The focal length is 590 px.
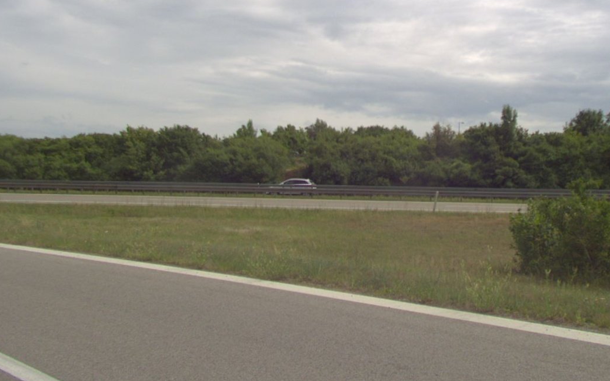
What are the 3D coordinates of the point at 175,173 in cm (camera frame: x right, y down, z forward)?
(-1338, -180, 6226)

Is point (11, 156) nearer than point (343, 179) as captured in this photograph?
No

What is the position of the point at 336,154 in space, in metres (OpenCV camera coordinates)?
(3.53, -3.82, 63.23)

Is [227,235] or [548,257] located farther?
[227,235]

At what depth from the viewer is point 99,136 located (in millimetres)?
71000

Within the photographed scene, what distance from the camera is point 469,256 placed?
17.3 m

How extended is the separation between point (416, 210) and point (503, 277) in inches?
702

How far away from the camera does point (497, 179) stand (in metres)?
54.4

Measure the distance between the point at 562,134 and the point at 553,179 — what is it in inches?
285

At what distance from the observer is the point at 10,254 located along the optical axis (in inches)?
469

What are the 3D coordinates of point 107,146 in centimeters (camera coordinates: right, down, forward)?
(-2190, -485, 6699)

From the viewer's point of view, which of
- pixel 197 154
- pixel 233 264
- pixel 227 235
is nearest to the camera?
pixel 233 264

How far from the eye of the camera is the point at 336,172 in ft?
190

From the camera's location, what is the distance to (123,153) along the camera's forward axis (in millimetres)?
66725

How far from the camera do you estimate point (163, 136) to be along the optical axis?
6458 centimetres

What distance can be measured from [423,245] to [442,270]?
4.92 m

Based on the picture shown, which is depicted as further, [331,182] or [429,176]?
[429,176]

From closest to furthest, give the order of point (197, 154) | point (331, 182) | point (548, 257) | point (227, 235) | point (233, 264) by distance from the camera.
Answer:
point (233, 264), point (548, 257), point (227, 235), point (331, 182), point (197, 154)

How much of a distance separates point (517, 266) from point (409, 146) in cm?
5049

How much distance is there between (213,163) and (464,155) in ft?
85.1

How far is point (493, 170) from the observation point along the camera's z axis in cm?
5602

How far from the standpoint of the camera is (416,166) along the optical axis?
59.4 meters

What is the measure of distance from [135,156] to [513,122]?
39286 millimetres
